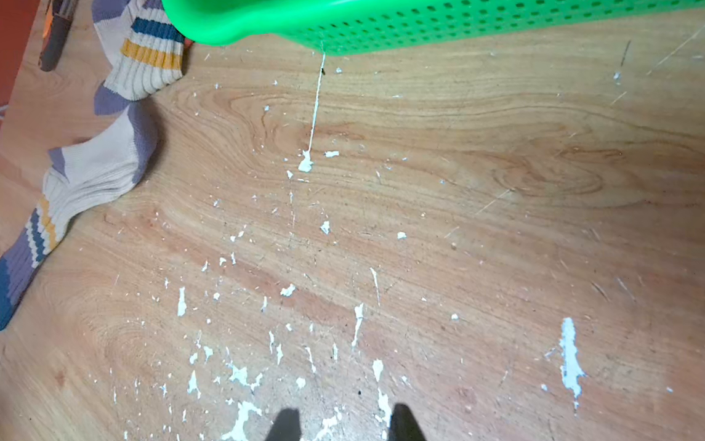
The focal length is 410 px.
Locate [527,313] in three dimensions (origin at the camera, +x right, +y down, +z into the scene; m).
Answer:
(0.077, 0.038, 0.188)

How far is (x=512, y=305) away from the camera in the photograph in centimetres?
19.1

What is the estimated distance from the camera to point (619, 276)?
6.77 inches

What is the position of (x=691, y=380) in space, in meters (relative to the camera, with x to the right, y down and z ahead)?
(0.123, 0.054, 0.157)

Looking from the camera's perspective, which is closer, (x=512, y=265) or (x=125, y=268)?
(x=512, y=265)

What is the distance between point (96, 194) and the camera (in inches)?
15.42

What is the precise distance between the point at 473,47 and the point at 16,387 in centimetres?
51.5

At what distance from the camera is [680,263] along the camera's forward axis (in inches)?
6.40

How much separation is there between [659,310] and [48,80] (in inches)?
25.61

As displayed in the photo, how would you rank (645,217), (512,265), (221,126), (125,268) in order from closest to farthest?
(645,217)
(512,265)
(221,126)
(125,268)

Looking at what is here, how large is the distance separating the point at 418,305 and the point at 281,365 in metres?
0.10

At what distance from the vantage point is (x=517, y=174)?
198mm

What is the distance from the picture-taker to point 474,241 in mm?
205

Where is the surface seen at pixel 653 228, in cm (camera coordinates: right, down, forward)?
(12.0, 0.3, 16.8)

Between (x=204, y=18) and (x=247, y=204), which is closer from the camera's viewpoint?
(x=204, y=18)

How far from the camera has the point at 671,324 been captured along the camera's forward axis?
0.530 feet

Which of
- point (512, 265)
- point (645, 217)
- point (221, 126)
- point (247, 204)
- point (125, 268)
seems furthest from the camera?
point (125, 268)

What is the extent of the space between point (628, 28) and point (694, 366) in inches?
5.19

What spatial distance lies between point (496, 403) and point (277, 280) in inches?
5.55

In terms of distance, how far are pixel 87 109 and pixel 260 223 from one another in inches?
12.00

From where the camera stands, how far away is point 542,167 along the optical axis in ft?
0.63

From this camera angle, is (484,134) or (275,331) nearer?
(484,134)

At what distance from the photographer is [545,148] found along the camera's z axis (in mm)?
193
